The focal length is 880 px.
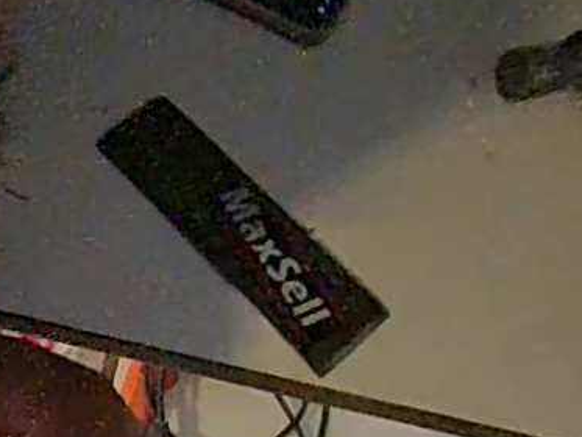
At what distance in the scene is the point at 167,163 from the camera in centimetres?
37.9

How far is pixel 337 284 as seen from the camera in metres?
0.376

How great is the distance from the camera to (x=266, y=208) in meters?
0.381

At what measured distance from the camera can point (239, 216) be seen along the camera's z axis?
1.229 ft

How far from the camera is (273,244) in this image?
0.375m

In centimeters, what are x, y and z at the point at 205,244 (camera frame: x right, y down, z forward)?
(-3.6, 1.0, 36.7)

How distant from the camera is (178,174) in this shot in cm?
37.7

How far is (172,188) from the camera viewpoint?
0.373 m

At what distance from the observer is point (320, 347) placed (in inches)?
14.47

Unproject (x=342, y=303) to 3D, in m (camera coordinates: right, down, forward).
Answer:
(0.018, 0.034, 0.375)

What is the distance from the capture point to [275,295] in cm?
36.5

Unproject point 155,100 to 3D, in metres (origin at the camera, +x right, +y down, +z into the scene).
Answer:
(-0.060, -0.053, 0.390)
